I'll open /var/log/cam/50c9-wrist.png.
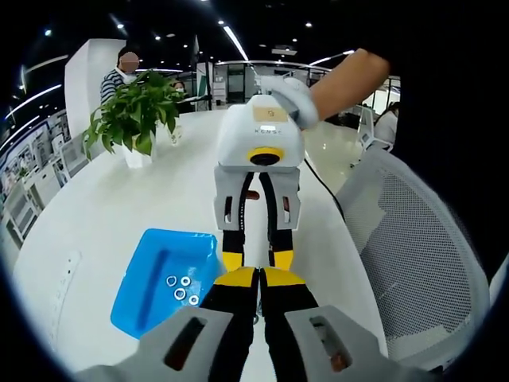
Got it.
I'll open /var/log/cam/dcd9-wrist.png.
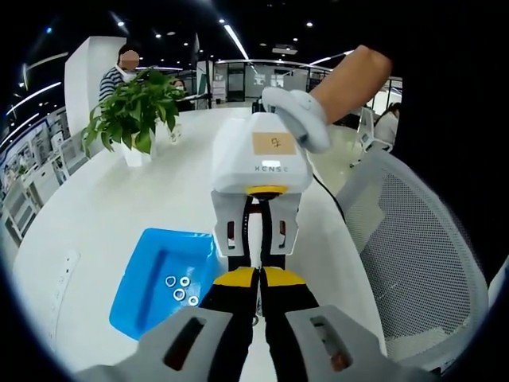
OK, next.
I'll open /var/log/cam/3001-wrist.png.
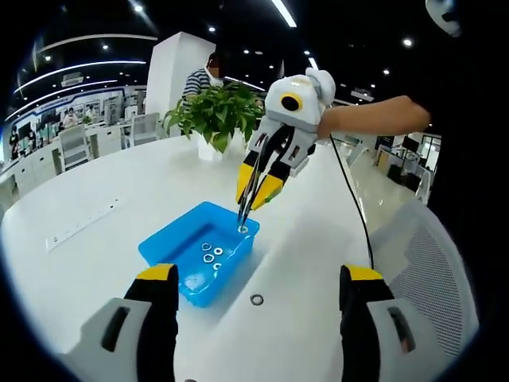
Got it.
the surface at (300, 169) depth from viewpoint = 212 millimeters
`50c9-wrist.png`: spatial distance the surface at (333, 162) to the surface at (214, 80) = 5253 millimeters
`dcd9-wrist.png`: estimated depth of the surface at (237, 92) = 5343 millimeters
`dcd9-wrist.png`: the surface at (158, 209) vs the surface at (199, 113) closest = The surface at (158, 209)
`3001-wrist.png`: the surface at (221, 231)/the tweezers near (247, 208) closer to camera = The tweezers near (247, 208)
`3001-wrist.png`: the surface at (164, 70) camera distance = 2197 millimeters
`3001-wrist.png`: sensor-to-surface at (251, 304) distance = 194 millimeters
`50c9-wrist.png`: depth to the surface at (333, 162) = 2346 millimeters
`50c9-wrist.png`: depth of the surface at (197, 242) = 226 millimeters
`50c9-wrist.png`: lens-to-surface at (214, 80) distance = 4996 millimeters
